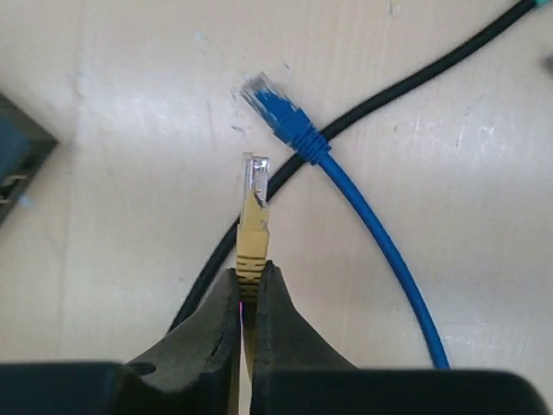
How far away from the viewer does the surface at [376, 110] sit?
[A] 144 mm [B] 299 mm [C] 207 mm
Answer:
C
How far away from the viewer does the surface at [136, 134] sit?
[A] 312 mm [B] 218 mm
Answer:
B
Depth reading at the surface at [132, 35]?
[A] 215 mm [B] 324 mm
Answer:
A
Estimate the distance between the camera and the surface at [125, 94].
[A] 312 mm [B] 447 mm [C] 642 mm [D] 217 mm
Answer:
D
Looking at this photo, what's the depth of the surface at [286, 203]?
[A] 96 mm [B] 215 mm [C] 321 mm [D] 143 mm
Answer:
B
